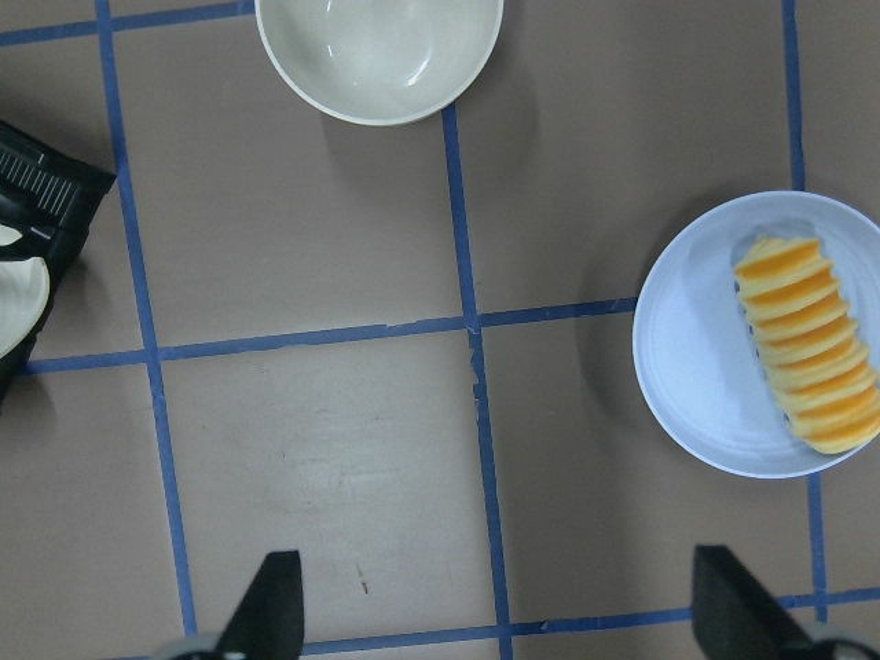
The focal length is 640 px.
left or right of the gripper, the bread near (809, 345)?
From what I can see, right.
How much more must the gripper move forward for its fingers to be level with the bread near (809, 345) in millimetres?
266 millimetres forward.
